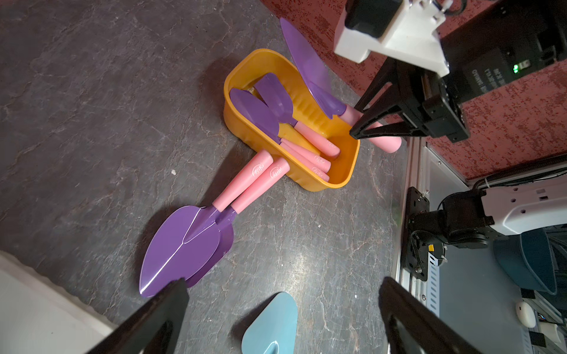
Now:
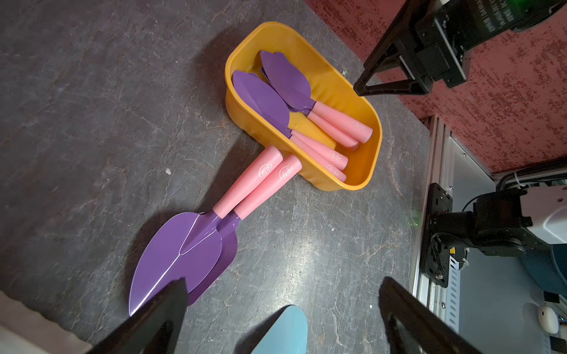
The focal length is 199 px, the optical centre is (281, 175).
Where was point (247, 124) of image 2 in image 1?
[242, 133]
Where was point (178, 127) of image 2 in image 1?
[182, 135]
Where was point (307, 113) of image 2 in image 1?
[294, 124]
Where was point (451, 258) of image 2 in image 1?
[430, 255]
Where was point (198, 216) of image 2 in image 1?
[199, 210]
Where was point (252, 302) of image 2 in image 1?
[247, 288]
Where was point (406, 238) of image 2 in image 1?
[387, 236]
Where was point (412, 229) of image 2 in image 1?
[393, 228]
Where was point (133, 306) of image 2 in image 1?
[142, 287]
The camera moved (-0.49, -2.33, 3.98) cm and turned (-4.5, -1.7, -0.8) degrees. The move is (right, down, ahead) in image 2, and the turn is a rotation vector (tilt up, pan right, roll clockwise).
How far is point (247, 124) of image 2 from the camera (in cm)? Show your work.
Same point in image 1: (242, 133)
Lens distortion: small
Corrected for the turn = (242, 133) rotated by (4.5, 1.7, 0.8) degrees = (248, 116)
Shift in y = 116 - 124 = -8 px, too small to triangulate
Depth by eye ~ 26.7 cm
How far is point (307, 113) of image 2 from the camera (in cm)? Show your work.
Same point in image 1: (294, 124)
Lens distortion: small
Corrected for the turn = (294, 124) rotated by (4.5, 1.7, 0.8) degrees = (301, 107)
Shift in x = 301 - 307 = -6 px, too small to triangulate
Depth by eye ~ 34.4 cm
